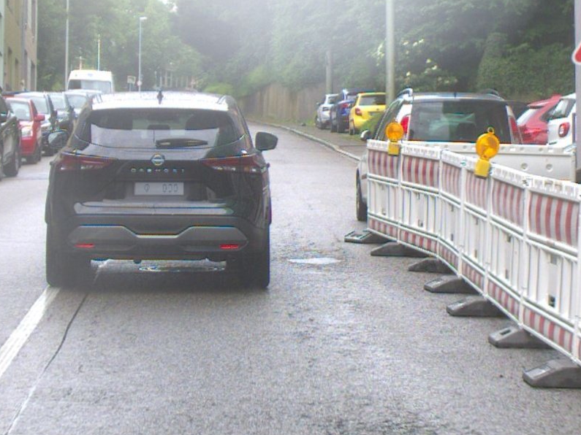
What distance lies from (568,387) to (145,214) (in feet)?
20.4

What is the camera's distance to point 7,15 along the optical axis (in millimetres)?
78819

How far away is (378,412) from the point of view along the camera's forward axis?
12.3 m

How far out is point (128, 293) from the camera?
1949cm

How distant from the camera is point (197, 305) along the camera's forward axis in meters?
18.9

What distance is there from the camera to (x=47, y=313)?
59.7ft

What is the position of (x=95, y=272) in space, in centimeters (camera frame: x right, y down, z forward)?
(-156, 44, 2002)

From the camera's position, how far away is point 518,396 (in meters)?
13.5

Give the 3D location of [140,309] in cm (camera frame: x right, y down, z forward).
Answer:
(-114, 70, 1911)

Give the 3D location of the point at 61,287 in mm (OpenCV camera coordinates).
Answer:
(-1841, 562, 20089)

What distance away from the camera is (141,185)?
18995mm

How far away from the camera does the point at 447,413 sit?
12.0 meters

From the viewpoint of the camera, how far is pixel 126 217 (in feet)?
63.4
